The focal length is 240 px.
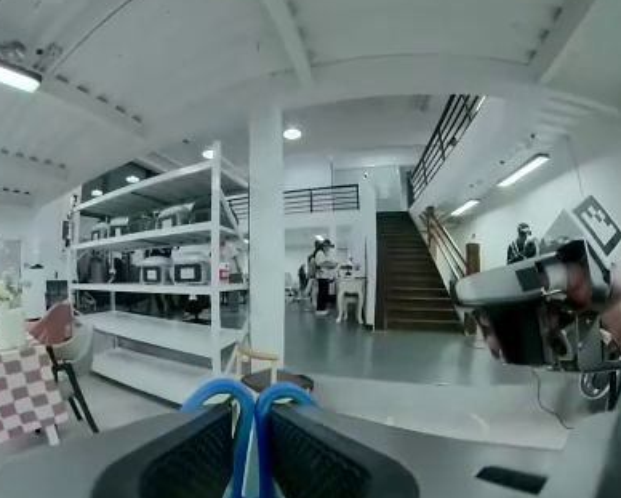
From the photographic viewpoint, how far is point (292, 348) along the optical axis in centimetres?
246.7

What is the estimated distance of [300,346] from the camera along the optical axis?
2.555 m

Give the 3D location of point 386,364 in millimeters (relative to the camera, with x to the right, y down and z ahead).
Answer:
(737, 1034, 2084)

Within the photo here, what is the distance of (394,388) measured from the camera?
1.676 metres

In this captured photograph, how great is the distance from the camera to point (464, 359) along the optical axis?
2137 millimetres

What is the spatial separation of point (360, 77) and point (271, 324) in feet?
7.009

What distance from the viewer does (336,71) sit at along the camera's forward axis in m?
1.874

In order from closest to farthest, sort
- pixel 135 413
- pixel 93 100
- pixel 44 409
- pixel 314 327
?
pixel 44 409
pixel 135 413
pixel 93 100
pixel 314 327

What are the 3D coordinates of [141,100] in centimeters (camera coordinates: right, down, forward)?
(-156.5, -156.2, 186.7)

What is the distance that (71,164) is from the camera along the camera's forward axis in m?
2.448

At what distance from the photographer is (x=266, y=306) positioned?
1800 millimetres

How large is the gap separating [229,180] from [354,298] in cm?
300.6

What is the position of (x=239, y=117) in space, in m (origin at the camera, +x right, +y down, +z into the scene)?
(-0.606, -1.235, 2.067)

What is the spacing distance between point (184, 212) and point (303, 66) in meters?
1.451

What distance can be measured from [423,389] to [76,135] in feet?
14.406

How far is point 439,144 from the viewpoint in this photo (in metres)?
4.695

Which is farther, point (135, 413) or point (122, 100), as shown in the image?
point (122, 100)

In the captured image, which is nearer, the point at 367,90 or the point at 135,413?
the point at 135,413

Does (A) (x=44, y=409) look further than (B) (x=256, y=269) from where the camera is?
No

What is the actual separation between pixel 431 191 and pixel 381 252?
238.1cm

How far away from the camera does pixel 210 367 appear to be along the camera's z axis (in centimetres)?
198.1

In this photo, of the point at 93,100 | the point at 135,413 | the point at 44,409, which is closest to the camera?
the point at 44,409

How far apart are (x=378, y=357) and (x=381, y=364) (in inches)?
7.18
